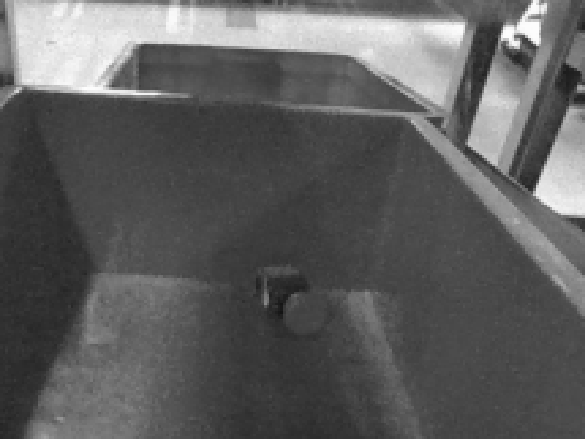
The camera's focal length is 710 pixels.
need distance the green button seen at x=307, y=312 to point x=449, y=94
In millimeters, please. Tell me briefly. Going straight from the green button seen at x=307, y=312 to point x=449, y=94 covers 554 millimetres.
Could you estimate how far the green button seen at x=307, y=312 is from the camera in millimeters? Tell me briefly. From the viewpoint of this photo, the green button seen at x=307, y=312 is 598 millimetres away.
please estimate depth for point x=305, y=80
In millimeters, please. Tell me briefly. Seen from the camera, point x=305, y=80 lies at a depth of 1042 millimetres.
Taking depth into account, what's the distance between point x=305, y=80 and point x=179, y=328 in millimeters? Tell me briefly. In the real scene, point x=305, y=80 and point x=179, y=328 are separated by 547 millimetres, point to point.
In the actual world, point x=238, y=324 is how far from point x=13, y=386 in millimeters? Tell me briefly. The distance from point x=238, y=324 to point x=13, y=386 is 193 millimetres.
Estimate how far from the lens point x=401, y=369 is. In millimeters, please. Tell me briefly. Along the camera's viewing axis, point x=401, y=369 is 553 millimetres out.
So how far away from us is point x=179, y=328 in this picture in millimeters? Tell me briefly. Measured from the camera, point x=179, y=328 is 587 millimetres away.
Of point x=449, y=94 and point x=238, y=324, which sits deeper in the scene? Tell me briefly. Depth comparison of point x=449, y=94 and point x=238, y=324: the farther is point x=449, y=94.
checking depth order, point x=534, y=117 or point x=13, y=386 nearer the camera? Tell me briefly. Of point x=13, y=386 and point x=534, y=117, the one nearer the lens is point x=13, y=386.
